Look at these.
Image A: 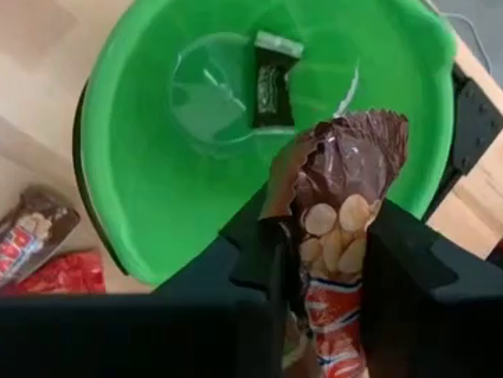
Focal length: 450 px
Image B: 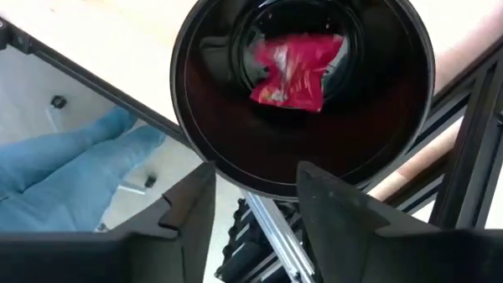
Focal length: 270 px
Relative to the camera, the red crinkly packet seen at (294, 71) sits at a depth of 24.4 cm.
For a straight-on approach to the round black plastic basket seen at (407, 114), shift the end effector 8.8 cm to the right and 0.9 cm up.
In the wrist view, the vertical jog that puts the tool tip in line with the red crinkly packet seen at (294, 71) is 1.9 cm up.
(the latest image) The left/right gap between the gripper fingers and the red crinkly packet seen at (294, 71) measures 3.9 cm to the right.
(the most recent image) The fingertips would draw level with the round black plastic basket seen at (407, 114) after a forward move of 5.5 cm.
